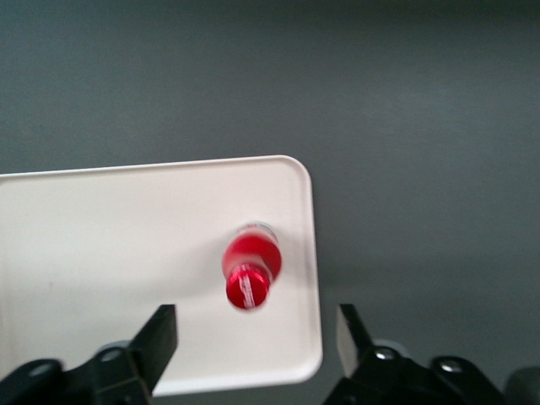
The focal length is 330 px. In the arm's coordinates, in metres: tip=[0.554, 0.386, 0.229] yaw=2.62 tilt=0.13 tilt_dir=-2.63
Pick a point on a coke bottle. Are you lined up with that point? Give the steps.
Coke bottle: at (251, 270)
Spot straight below the gripper: (253, 278)
Offset right in the image ≈ -0.002 m
Offset up in the image ≈ 0.005 m
Image right, in the arm's axes = (cos(yaw), sin(yaw)) = (cos(2.62), sin(2.62)) = (-0.867, 0.498)
Image up, in the arm's axes = (-sin(yaw), cos(yaw)) = (-0.498, -0.867)
Move = offset right · image right + offset up · image up = -0.002 · (-0.867, 0.498) + 0.005 · (-0.498, -0.867) = (-0.001, -0.005) m
New position = tip + move = (0.554, 0.386) + (-0.001, -0.005) = (0.553, 0.381) m
Distance to move = √((-0.001)² + (-0.005)²) = 0.005 m
Lined up (within 0.02 m)? 0.005 < 0.02, so yes
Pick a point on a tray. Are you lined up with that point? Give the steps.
Tray: at (102, 270)
Spot straight below the gripper: (253, 278)
Offset right in the image ≈ -0.173 m
Offset up in the image ≈ -0.022 m, after correcting for the viewing angle (in raw pixels, the point is above the landing spot)
Image right, in the arm's axes = (cos(yaw), sin(yaw)) = (cos(2.62), sin(2.62)) = (-0.867, 0.498)
Image up, in the arm's axes = (-sin(yaw), cos(yaw)) = (-0.498, -0.867)
Move = offset right · image right + offset up · image up = -0.173 · (-0.867, 0.498) + (-0.022) · (-0.498, -0.867) = (0.161, -0.067) m
New position = tip + move = (0.554, 0.386) + (0.161, -0.067) = (0.715, 0.319) m
Distance to move = √(0.161² + (-0.067)²) = 0.174 m
Lined up (within 0.02 m)? 0.174 ≥ 0.02, so no
